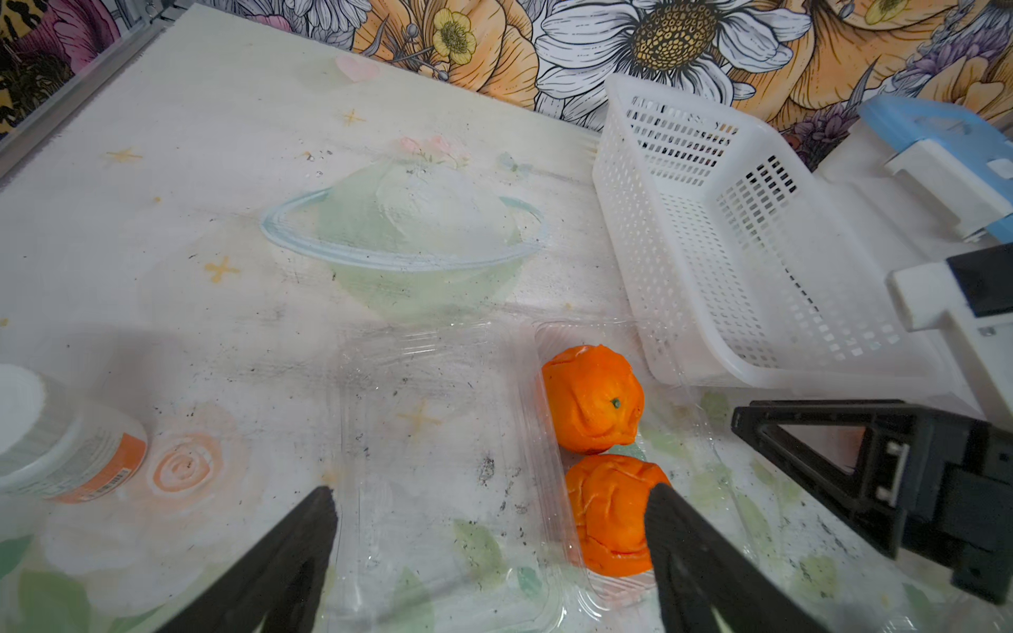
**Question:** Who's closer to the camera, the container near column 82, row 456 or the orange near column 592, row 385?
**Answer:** The container

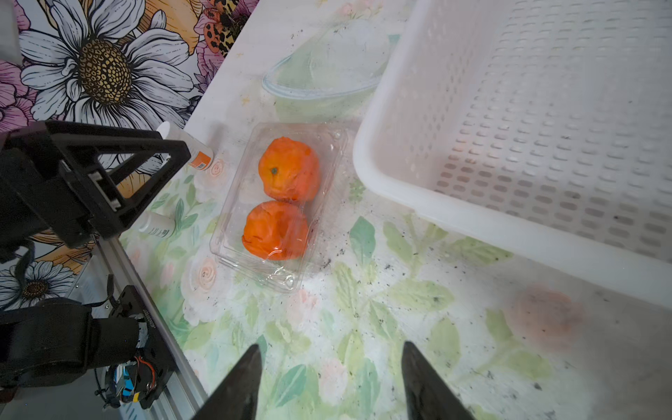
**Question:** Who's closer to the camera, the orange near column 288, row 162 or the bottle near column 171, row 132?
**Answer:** The orange

